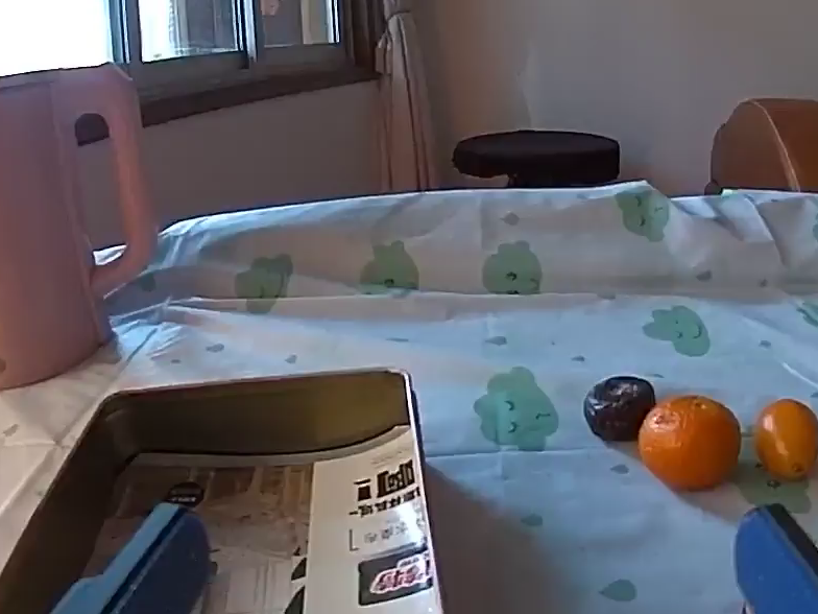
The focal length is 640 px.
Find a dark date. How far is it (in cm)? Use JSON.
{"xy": [618, 406], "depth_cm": 30.1}
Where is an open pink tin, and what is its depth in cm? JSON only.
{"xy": [253, 385], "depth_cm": 28.3}
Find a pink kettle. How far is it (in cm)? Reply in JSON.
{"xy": [16, 241], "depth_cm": 35.2}
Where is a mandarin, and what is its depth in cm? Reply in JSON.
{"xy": [691, 442], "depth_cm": 26.0}
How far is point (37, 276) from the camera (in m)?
0.369
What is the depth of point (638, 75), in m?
2.381
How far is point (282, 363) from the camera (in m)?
0.395
